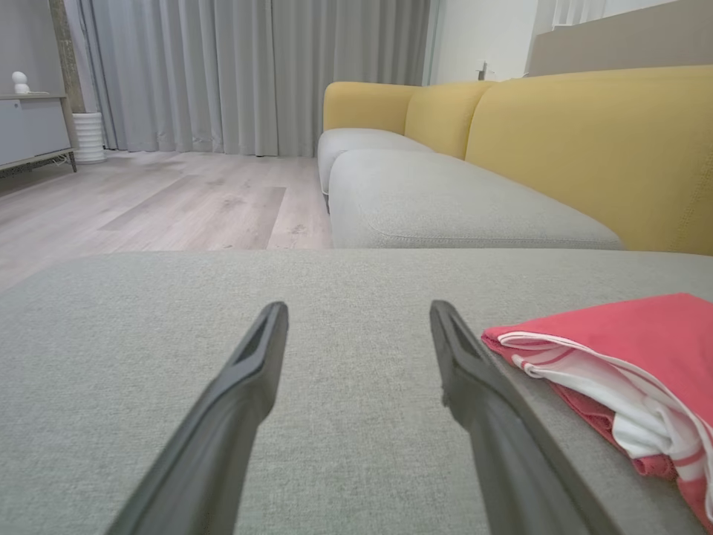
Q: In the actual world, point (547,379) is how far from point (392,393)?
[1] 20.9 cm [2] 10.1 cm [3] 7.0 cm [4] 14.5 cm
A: 2
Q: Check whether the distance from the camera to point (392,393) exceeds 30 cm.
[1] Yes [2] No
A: 2
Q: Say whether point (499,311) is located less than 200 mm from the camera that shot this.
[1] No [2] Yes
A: 1
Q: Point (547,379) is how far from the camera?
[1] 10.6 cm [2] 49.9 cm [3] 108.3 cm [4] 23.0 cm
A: 4
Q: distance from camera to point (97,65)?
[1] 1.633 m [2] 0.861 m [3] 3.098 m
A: 3
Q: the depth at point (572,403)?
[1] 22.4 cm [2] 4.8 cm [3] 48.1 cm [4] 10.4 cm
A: 1
